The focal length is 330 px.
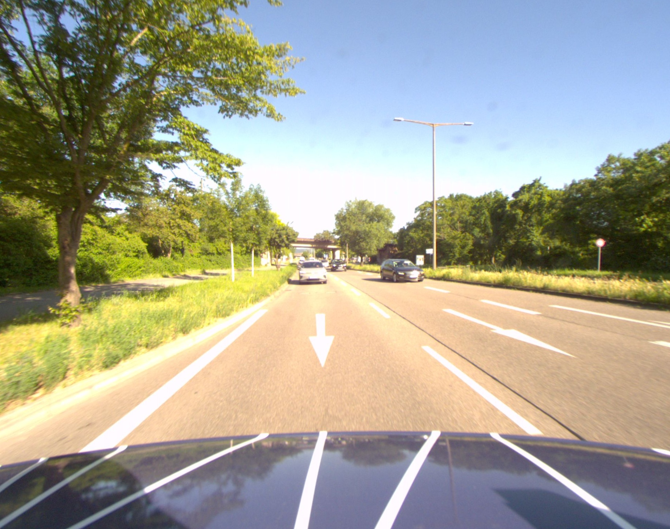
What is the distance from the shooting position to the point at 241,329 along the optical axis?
8445 millimetres

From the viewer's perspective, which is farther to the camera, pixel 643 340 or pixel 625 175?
pixel 625 175

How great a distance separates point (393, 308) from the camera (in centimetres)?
1329

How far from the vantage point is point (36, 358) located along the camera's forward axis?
460 centimetres

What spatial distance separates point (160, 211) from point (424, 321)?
2776 centimetres

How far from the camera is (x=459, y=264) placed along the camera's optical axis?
6635 cm

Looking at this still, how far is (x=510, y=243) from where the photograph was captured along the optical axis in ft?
157

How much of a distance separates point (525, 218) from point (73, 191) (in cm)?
4708

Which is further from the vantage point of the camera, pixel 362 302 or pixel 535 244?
pixel 535 244

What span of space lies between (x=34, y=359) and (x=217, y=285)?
1416cm

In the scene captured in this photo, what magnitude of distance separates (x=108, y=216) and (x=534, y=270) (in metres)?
47.0

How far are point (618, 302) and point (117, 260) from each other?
81.5ft

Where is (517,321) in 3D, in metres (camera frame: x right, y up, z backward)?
(5.43, -1.70, -10.18)

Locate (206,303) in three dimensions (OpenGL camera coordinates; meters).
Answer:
(-4.74, -1.43, -12.06)

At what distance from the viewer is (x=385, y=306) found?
1365 cm

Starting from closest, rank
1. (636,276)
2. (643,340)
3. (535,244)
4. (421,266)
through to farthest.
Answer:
(643,340), (636,276), (535,244), (421,266)

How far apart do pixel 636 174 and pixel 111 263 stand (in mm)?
43202

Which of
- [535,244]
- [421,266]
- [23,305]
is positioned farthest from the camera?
[421,266]

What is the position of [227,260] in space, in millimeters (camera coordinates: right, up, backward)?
(-15004, 588, -45695)

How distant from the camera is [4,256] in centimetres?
1303

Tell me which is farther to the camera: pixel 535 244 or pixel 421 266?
pixel 421 266

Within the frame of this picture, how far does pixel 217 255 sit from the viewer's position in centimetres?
4494

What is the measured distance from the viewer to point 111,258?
19247 mm
